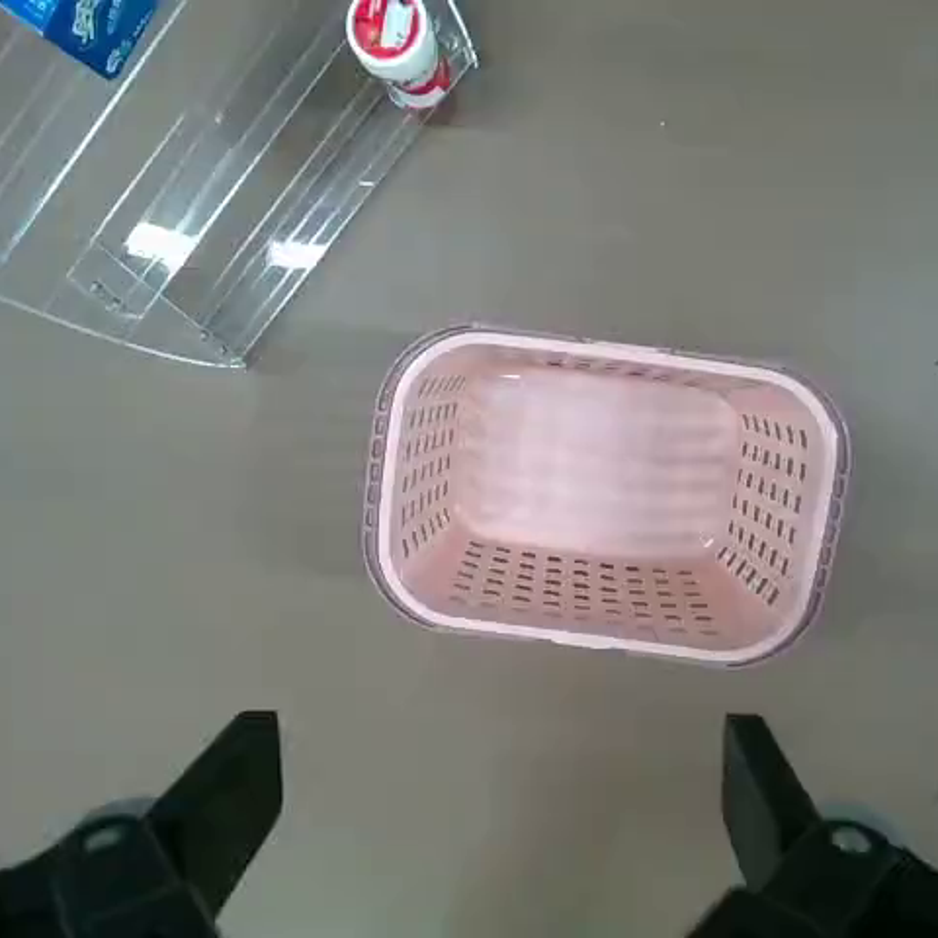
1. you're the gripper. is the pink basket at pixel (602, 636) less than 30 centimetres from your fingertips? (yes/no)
no
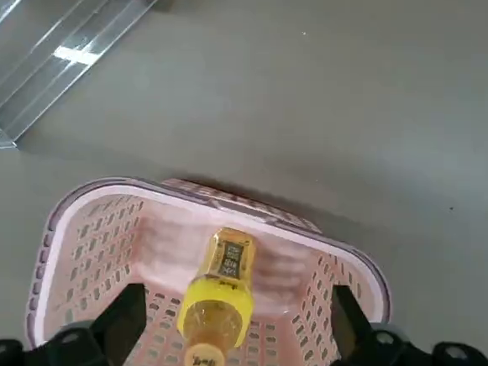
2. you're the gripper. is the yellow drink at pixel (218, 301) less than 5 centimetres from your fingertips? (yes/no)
no
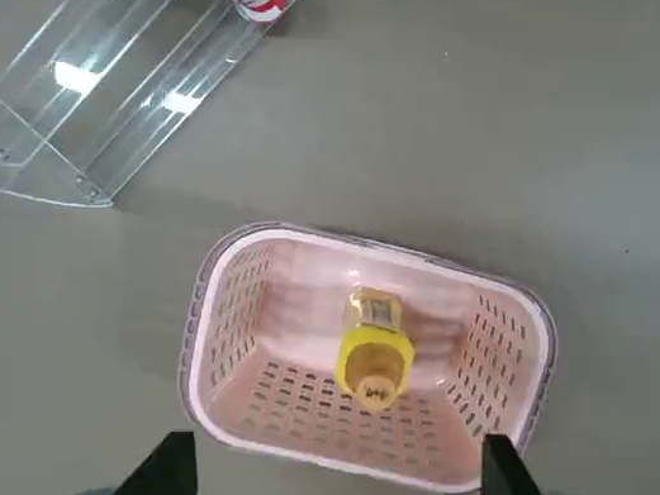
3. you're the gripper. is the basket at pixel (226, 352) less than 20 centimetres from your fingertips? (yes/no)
no
